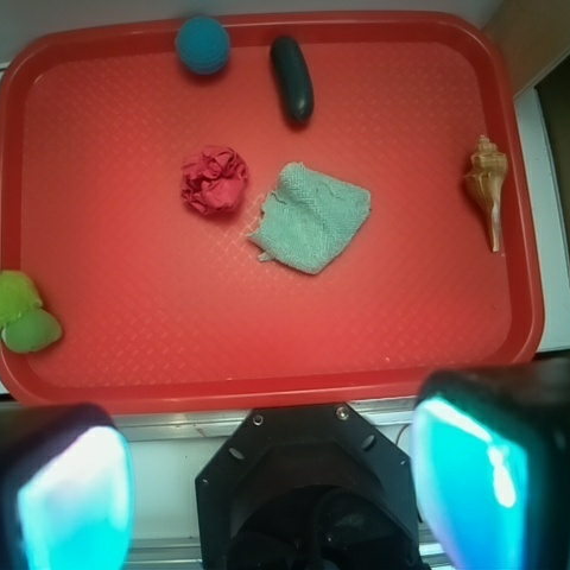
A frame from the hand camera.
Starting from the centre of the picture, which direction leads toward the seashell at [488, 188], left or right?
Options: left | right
right
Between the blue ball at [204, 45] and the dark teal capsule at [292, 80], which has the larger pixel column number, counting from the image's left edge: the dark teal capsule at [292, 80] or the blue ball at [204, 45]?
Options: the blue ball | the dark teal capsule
the dark teal capsule
